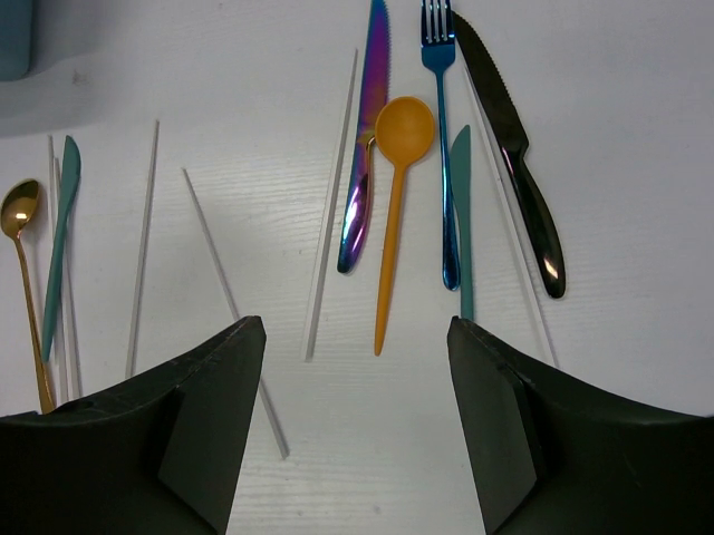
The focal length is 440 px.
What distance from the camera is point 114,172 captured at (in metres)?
0.36

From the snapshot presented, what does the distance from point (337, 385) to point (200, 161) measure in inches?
7.92

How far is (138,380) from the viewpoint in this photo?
0.09 meters

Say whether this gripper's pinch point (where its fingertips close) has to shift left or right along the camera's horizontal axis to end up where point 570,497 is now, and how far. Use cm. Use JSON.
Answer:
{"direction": "right", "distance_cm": 3.2}

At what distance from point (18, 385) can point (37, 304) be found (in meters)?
0.07

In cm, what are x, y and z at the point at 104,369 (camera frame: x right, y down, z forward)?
(-19.4, 8.1, 34.0)

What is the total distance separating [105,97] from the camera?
36.9 cm

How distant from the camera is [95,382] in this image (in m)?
0.34

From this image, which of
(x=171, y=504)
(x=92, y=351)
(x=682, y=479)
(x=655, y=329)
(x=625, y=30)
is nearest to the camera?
(x=682, y=479)

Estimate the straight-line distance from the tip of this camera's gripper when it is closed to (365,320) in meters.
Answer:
0.15

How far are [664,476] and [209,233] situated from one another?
0.32 m

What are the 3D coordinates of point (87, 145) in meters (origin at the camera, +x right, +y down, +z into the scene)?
(-0.224, -0.102, 0.367)

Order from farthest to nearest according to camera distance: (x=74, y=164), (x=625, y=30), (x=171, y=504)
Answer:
1. (x=74, y=164)
2. (x=625, y=30)
3. (x=171, y=504)

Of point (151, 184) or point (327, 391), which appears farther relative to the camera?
point (151, 184)

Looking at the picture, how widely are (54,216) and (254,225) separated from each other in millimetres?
183

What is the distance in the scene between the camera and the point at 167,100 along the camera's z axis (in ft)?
1.17

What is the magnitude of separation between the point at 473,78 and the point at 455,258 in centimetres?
12.6

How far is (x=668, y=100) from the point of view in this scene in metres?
0.28

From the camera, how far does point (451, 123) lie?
30.5 centimetres

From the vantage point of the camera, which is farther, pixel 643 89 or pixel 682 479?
pixel 643 89

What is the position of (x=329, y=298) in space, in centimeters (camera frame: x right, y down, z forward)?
(-1.6, 2.3, 30.9)

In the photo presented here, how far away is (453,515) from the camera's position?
276mm

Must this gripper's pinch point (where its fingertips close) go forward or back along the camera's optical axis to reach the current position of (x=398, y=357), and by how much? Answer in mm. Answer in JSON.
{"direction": "forward", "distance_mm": 146}

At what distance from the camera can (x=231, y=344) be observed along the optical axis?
0.12 m

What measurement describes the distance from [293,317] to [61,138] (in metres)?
0.26

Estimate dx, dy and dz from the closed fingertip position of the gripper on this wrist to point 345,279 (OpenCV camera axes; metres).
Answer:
(-0.005, -0.011, 0.159)
